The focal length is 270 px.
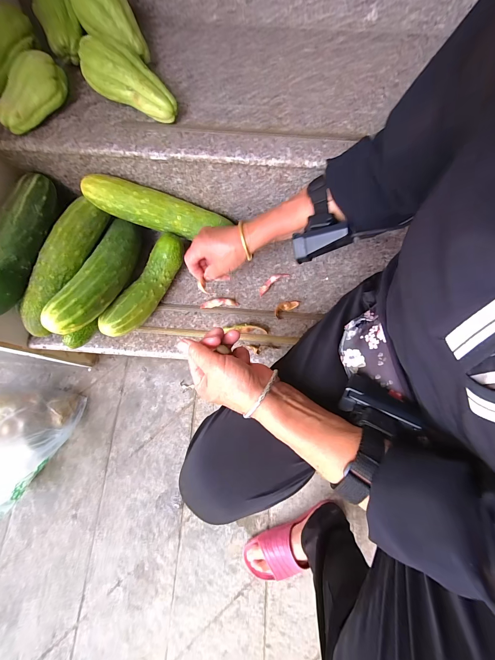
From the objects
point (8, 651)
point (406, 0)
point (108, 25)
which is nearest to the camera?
point (108, 25)

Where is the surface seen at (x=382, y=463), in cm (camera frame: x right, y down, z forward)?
(11.6, 11.4, 22.8)

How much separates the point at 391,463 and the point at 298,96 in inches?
19.62

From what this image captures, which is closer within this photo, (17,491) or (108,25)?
(108,25)

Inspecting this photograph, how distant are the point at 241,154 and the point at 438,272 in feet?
1.03

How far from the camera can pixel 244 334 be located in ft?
1.61

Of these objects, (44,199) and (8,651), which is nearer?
(44,199)

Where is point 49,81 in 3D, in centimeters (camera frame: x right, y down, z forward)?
(-26.4, -33.1, 35.4)

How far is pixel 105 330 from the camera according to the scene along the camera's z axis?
43.0cm

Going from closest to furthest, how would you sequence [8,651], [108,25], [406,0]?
[108,25] < [406,0] < [8,651]

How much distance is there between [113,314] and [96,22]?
40.2 cm

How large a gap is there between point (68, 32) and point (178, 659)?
3.685 ft

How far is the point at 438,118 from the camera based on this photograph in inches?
7.80

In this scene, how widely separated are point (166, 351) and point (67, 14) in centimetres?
51.4

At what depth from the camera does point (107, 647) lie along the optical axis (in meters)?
0.56

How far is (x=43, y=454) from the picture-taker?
0.58 metres

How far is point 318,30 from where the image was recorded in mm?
442

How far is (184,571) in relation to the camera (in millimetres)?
593

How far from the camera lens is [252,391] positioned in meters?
0.27

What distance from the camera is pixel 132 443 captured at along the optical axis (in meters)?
0.66

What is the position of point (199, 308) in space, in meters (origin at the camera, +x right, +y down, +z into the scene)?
(-0.091, -0.041, 0.505)

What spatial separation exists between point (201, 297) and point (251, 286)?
9.9cm

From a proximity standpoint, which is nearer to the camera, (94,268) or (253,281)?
(94,268)
